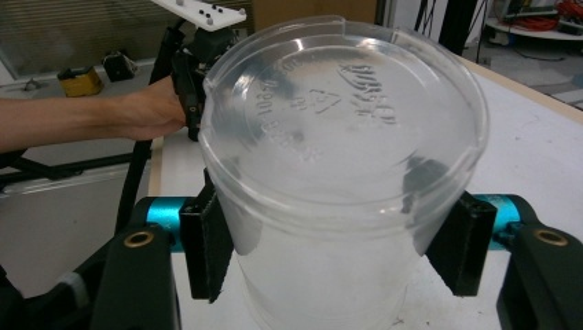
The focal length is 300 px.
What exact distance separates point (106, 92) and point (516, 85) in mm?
2309

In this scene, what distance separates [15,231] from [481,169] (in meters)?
1.477

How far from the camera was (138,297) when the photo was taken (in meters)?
0.051

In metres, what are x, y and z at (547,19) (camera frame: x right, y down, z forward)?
(1.988, -1.125, 2.292)

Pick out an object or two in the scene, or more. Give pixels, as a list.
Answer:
- clear plastic cup (337, 171)

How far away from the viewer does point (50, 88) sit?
203.5 centimetres

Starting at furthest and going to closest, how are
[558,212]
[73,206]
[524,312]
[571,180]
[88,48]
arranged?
[88,48] → [73,206] → [571,180] → [558,212] → [524,312]

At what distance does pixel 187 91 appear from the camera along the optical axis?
0.920 ft

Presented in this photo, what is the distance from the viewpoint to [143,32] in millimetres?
2225

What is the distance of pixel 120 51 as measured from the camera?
219.5cm

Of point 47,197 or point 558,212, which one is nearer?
point 558,212

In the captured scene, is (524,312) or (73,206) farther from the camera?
(73,206)

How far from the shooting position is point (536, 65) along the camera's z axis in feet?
6.858

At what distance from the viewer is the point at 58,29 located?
6.557 feet

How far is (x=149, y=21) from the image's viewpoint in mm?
2187

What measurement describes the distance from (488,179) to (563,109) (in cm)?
19.4

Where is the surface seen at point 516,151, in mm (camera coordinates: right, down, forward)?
(246, -15, 323)
